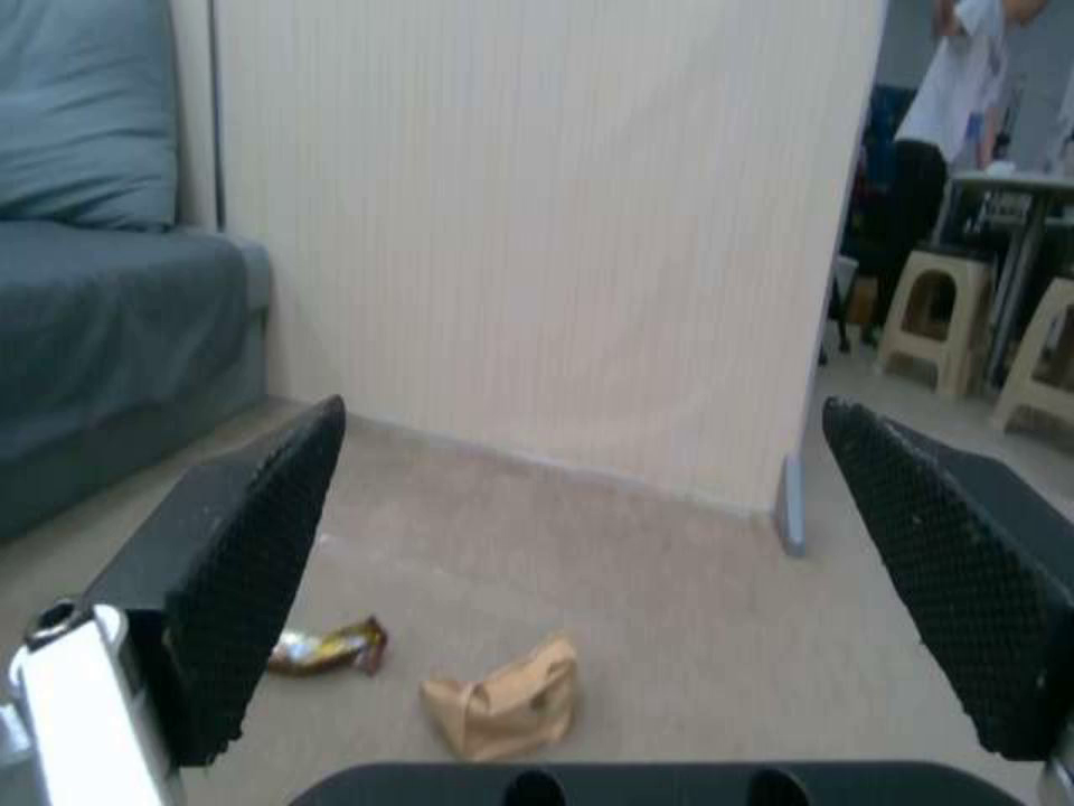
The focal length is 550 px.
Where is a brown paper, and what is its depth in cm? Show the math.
Pixel: (520, 709)
Endpoints: (440, 728), (577, 681)
Apparent size = √((577 − 440)² + (728 − 681)²) = 145 px
Physical size ≈ 16.2 cm
Depth = focal length × physical size / apparent size = 550 × 16.2 / 145 = 61.4 cm
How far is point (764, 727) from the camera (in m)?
0.69
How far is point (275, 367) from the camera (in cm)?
133.0
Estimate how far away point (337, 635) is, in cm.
69.0
